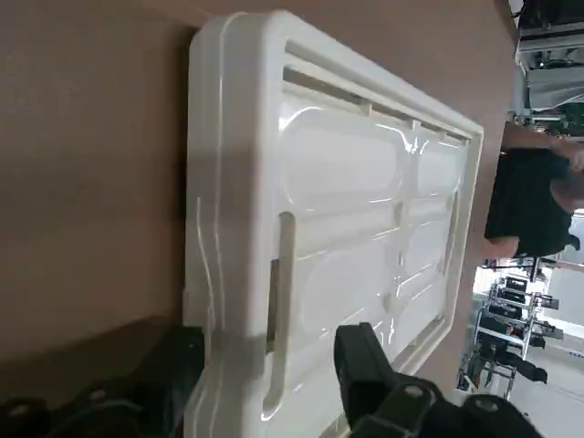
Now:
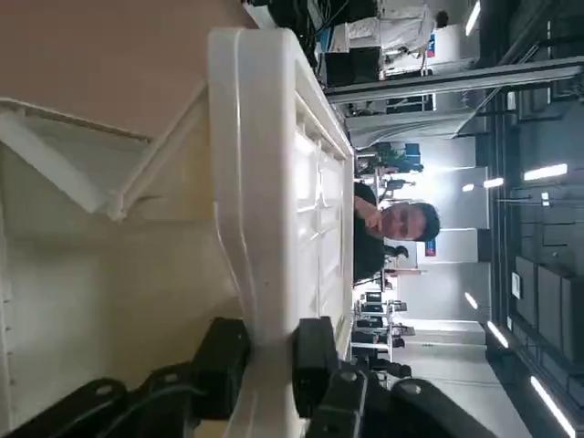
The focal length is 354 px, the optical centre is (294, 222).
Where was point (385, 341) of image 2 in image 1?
[521, 336]
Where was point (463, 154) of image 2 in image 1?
out of view
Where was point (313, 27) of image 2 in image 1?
out of view
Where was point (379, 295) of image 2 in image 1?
[524, 283]
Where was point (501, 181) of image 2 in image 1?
out of view
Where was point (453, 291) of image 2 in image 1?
out of view
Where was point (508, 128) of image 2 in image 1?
out of view
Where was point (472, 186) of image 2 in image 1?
out of view
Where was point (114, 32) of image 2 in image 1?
out of view
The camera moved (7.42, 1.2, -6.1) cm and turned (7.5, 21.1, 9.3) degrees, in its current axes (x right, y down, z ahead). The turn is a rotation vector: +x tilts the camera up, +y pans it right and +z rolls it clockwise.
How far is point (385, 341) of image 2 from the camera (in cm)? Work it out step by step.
Same point in image 1: (521, 336)
Lens distortion: small
Without the rotation = (521, 336) rotated by (-7.5, -21.1, -9.3) degrees = (389, 343)
Shift in x = 389 - 385 = 4 px, too small to triangulate
Estimated depth ≈ 666.0 cm
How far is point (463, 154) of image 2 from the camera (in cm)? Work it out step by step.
Same point in image 1: out of view, so can't triangulate
Estimated depth ≈ 626.8 cm
